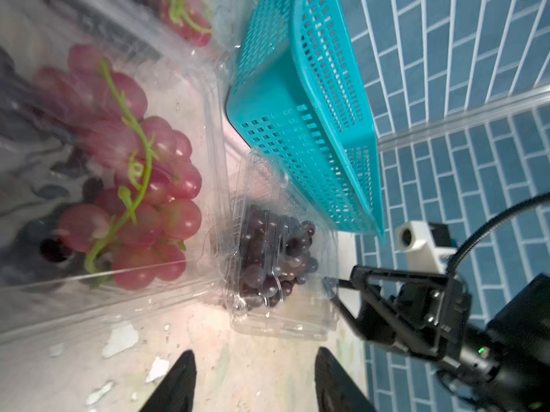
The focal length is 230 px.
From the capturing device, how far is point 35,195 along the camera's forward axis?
0.347 feet

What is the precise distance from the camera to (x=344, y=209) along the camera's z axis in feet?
1.162

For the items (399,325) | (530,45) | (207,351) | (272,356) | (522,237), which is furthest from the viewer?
(522,237)

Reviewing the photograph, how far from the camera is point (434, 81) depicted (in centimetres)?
60.2

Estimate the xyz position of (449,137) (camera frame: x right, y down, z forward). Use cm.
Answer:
(49.4, -18.0, 71.7)

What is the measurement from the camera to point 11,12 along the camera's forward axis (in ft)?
0.370

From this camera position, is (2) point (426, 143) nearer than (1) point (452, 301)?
No

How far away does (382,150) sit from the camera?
0.805 meters

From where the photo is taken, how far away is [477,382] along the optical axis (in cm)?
21.3

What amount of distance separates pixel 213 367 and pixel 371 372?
2.041ft

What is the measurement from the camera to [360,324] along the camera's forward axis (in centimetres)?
26.9

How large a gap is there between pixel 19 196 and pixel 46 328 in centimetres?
6.2

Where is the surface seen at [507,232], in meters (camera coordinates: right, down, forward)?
(0.538, 0.060, 0.583)

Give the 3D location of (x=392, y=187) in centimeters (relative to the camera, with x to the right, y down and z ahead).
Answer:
(35.8, -4.9, 75.2)

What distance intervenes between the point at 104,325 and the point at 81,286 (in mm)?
26

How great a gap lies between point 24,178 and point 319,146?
225mm

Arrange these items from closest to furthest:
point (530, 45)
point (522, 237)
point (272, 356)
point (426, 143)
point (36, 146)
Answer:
point (36, 146)
point (272, 356)
point (530, 45)
point (522, 237)
point (426, 143)

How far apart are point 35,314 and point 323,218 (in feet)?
1.172

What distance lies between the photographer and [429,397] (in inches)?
22.00

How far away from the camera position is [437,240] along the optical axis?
26.3 centimetres

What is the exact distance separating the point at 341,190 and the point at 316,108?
0.136m

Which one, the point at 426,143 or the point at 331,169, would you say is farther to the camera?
the point at 426,143

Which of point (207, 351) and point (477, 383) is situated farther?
point (477, 383)
